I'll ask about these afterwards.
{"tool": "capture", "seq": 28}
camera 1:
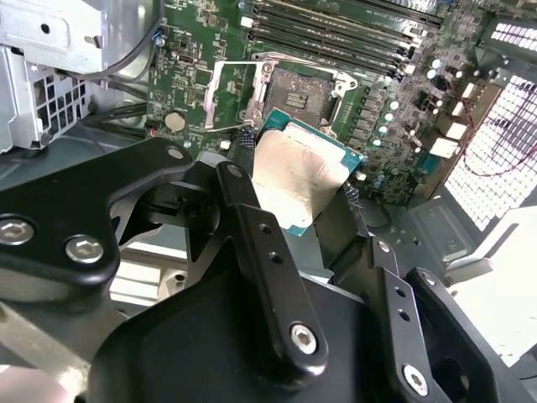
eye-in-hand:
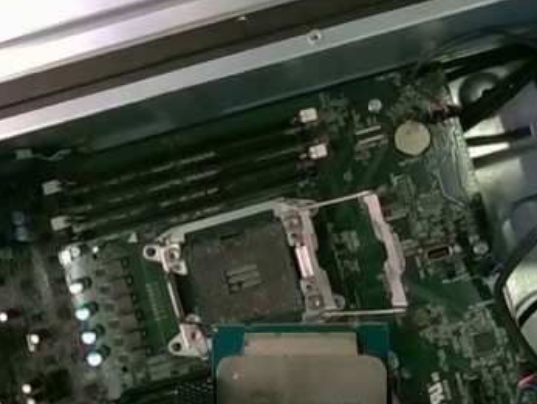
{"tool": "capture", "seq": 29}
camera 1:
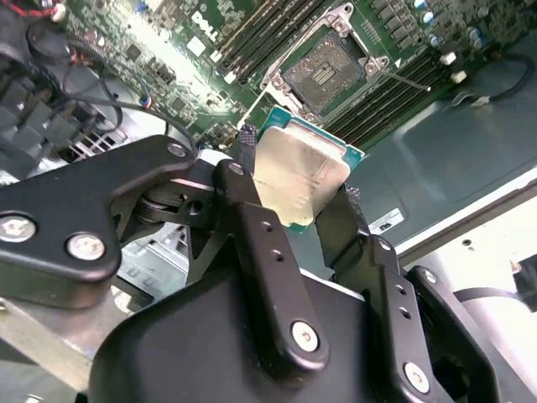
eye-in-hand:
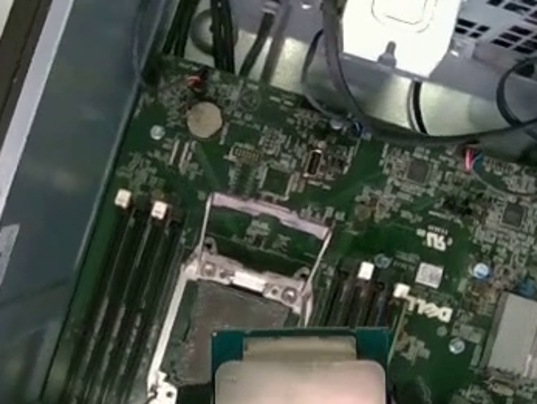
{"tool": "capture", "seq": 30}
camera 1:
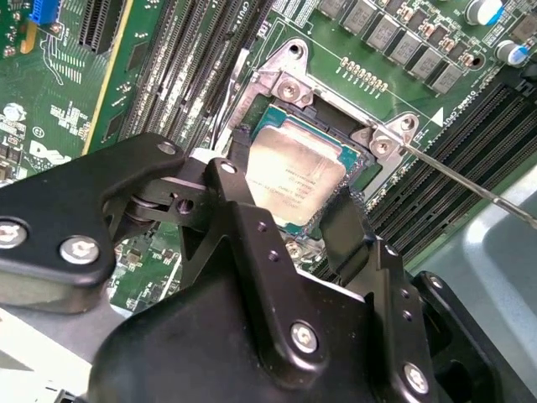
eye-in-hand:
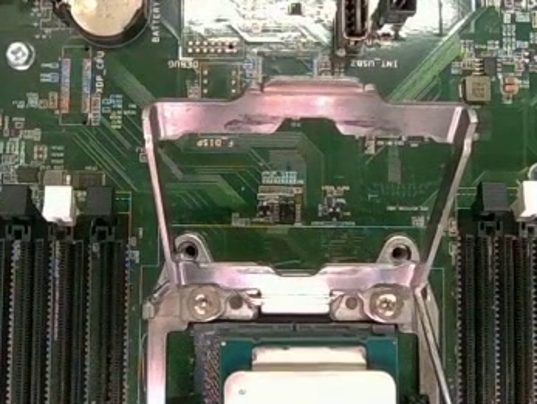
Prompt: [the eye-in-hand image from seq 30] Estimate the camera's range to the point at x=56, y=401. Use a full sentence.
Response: The point at x=56, y=401 has a depth from the camera of 16 centimeters.

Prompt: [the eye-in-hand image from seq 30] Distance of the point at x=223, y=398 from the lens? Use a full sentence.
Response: The camera is separated from the point at x=223, y=398 by 15 centimeters.

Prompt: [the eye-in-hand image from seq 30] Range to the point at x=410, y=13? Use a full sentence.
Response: The range from the camera to the point at x=410, y=13 is 16 centimeters.

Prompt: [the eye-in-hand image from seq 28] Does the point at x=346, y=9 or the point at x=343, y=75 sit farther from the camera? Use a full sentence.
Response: Given the point at x=346, y=9 and the point at x=343, y=75, the farther one from the lens is the point at x=343, y=75.

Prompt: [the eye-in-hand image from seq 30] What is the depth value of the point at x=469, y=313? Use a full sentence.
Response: The camera sees the point at x=469, y=313 at a depth of 16 centimeters.

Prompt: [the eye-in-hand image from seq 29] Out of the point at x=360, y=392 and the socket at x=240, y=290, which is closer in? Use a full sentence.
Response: Between the point at x=360, y=392 and the socket at x=240, y=290, the one closer to the camera is the point at x=360, y=392.

